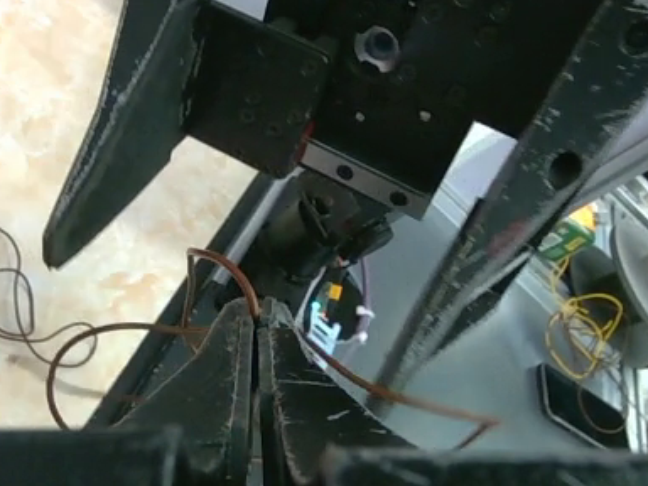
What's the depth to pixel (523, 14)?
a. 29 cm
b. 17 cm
b
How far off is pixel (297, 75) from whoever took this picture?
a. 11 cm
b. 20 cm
b
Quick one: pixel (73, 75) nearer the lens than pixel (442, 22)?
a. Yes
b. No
b
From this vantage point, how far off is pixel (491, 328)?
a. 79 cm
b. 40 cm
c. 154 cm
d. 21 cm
a
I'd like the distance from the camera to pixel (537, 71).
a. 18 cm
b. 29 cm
a
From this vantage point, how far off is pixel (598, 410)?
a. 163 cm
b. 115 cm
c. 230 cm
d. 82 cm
d
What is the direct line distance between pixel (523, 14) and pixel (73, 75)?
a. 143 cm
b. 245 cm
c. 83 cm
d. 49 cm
d
